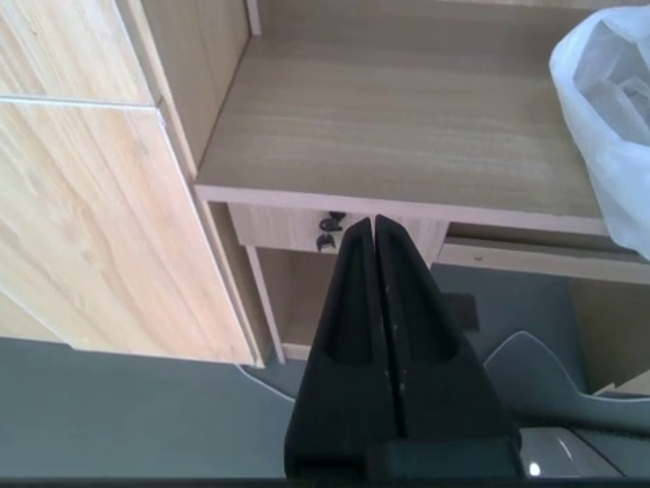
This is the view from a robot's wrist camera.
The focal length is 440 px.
If you stretched a string from the spot at 558,311 straight to the spot at 304,218, how long would it be in centimetres?
85.8 centimetres.

If you stretched a string from the spot at 91,217 straight to the spot at 565,197, how long would it be in centimetres?
55.0 centimetres.

If you stretched a string from the spot at 11,175 straight to the spot at 581,376, how long would it be in centimetres?
113.0 centimetres.

Along the viewing direction, how far away is the spot at 356,72 in centimetres?
60.0 centimetres.

From this vantage point, how far off is the spot at 91,217 in centimetres?
54.4 centimetres.

Is the distance from the camera to the spot at 558,311 smaller than the distance from the camera to the spot at 11,175? Reply YES or NO.
NO.

